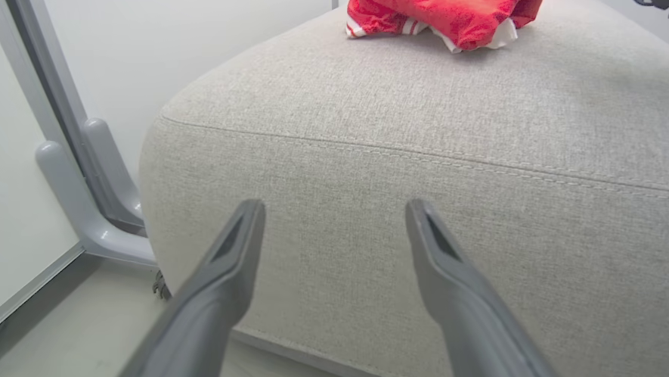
Question: Where along the depth axis is the point at 521,78, counting from the camera in meters? Reply in plain English.
Answer: It's about 0.277 m away.

Question: I'd like the distance from the camera to the point at 168,128. Answer in meters. Reply in plain English.
Answer: 0.329 m.

Question: Depth estimate for the point at 154,76, please. Answer in meters. Reply in plain English.
Answer: Close to 0.664 m.

Question: Quick one: depth of the point at 317,322 in meters? Reply in plain English.
Answer: 0.327 m, roughly.

Question: Which is the more faraway one, the point at 507,201 or the point at 207,239? Reply in plain English.
Answer: That's the point at 207,239.

